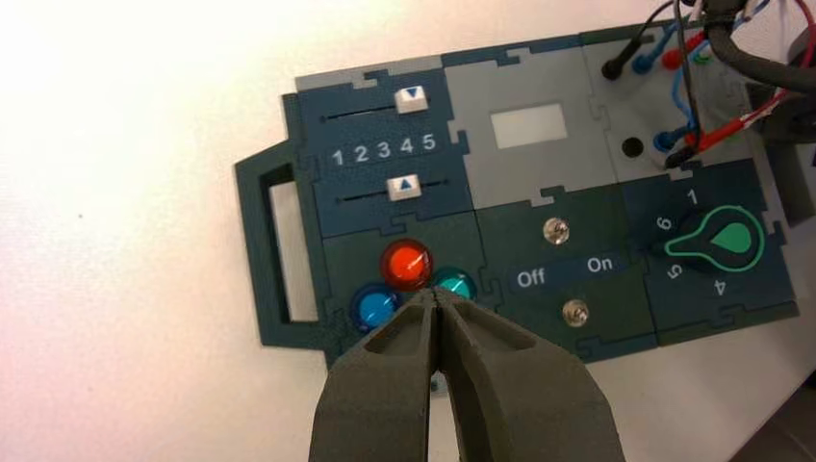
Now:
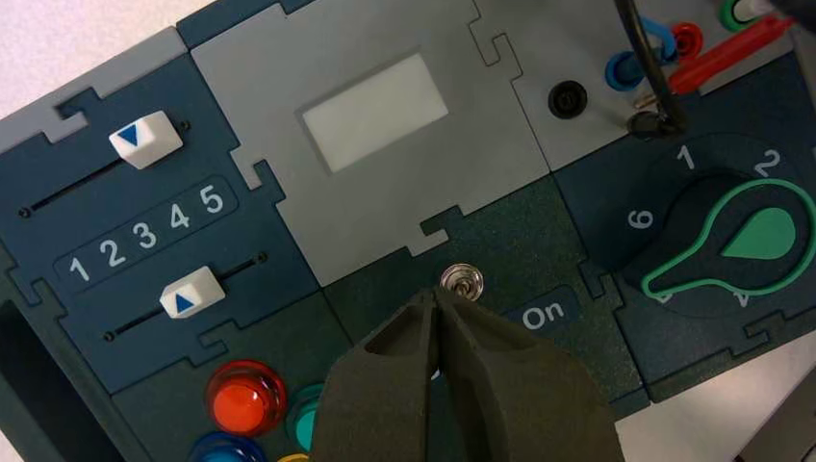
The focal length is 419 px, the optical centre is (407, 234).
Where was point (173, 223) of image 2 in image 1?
[403, 148]
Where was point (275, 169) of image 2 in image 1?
[468, 137]
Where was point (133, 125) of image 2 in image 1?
[415, 88]
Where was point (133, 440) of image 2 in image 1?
[323, 273]
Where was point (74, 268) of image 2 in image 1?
[336, 155]
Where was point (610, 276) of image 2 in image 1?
[643, 252]
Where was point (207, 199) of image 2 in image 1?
[426, 141]
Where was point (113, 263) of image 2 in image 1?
[359, 159]
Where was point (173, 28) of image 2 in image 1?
[439, 55]
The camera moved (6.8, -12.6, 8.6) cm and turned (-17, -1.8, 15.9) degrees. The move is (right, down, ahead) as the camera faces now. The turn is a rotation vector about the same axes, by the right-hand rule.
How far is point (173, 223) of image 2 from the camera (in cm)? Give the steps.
Match in image 1: (403, 148)
Lens distortion: small
With the camera's turn undone = (403, 148) rotated by (17, 1.8, -15.9) degrees = (372, 11)
Disparity in y = 11 − 223 = -212 px
Pixels from centre = 11 − 234 = -223 px
Depth = (focal length × move down − pixels from centre × move ahead) ÷ disparity = (419 × (-12.6) − (-223) × 8.6) ÷ (-212) = (-5279.4 − (-1917.8)) ÷ (-212) = -3361.6 ÷ (-212) = 15.9 cm
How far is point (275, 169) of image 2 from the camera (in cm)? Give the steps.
Match in image 1: (468, 137)
Lens distortion: small
With the camera's turn undone = (468, 137) rotated by (17, 1.8, -15.9) degrees = (439, -25)
Disparity in y = -25 − 169 = -194 px
Pixels from centre = -25 − 234 = -259 px
Depth = (focal length × move down − pixels from centre × move ahead) ÷ disparity = (419 × (-12.6) − (-259) × 8.6) ÷ (-194) = (-5279.4 − (-2227.4)) ÷ (-194) = -3052 ÷ (-194) = 15.7 cm
